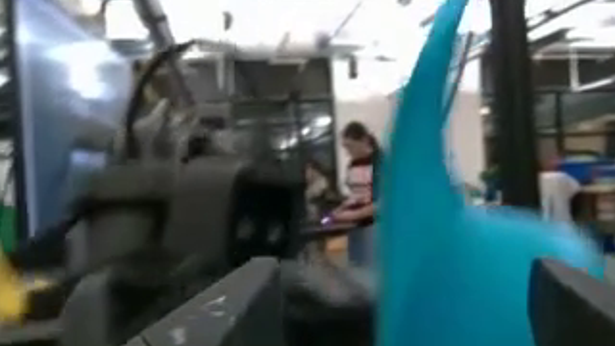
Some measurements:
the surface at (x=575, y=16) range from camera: 4.64 m
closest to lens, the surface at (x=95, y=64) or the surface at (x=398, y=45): the surface at (x=95, y=64)
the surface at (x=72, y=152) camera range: 1.12 m
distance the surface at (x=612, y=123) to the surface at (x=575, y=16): 0.91 m
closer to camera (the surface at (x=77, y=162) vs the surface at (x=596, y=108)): the surface at (x=77, y=162)
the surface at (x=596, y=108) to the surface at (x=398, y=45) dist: 1.67 m
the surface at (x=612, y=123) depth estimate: 4.82 m
